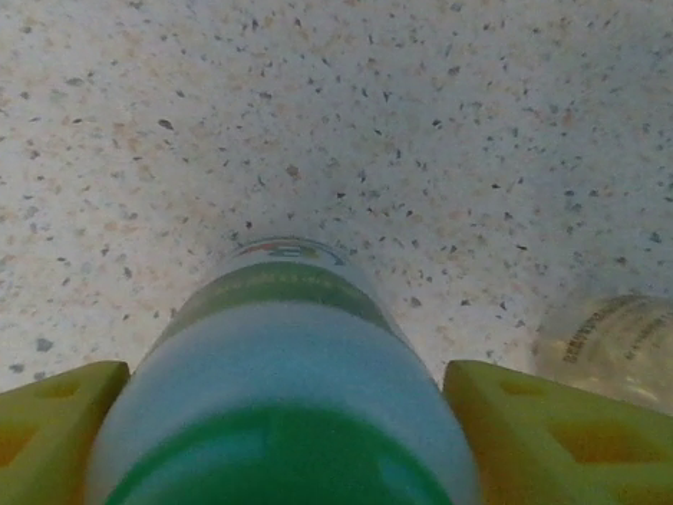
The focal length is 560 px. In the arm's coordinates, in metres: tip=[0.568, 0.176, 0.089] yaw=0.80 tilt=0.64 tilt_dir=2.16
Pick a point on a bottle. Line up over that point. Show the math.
Bottle: pixel (277, 383)
Going straight down, the gripper lands at: (287, 389)
Offset right in the image ≈ -0.006 m
Offset up in the image ≈ 0.007 m
Image right, in the arm's axes = (cos(yaw), sin(yaw)) = (cos(0.80), sin(0.80)) = (0.697, 0.717)
Image up, in the arm's axes = (-sin(yaw), cos(yaw)) = (-0.717, 0.697)
Move = offset right × image right + offset up × image up = -0.006 × (0.697, 0.717) + 0.007 × (-0.717, 0.697) = (-0.009, 0.001) m
Goal = tip + move = (0.568, 0.176) + (-0.009, 0.001) = (0.559, 0.177) m
Length of the move = √((-0.009)² + 0.001²) = 0.009 m
Lined up already (within 0.02 m)? 0.009 < 0.02, so yes
